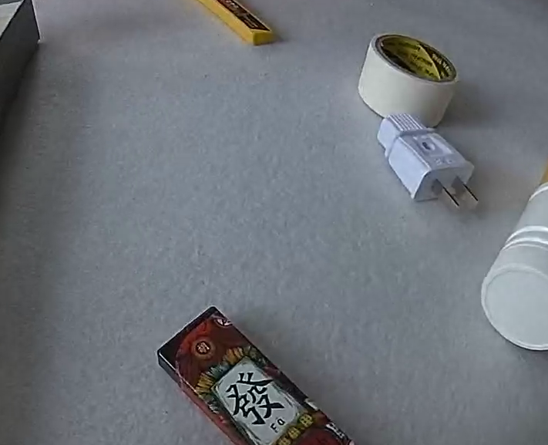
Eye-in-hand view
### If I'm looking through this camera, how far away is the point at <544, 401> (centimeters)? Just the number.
15.3

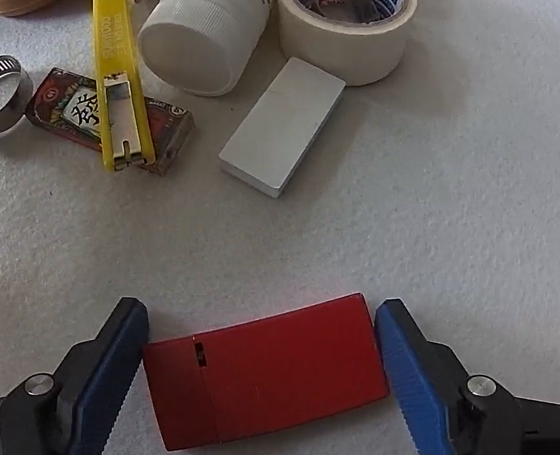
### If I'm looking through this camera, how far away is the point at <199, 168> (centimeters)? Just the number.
13.8

